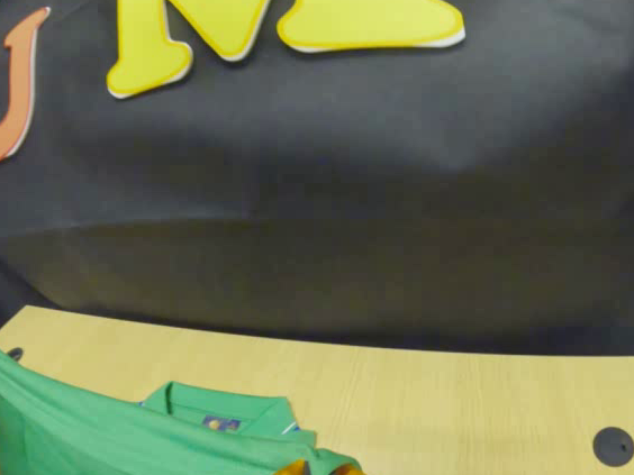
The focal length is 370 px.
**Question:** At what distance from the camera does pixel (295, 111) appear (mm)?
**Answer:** Around 296 mm.

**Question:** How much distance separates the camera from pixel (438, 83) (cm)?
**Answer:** Around 25.5 cm.

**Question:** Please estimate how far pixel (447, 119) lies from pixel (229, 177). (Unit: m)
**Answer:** Around 0.204 m.

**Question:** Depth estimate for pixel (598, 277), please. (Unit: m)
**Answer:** Around 0.289 m.

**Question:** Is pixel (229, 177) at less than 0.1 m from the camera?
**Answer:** No.

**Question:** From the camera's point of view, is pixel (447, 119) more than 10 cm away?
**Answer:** Yes.

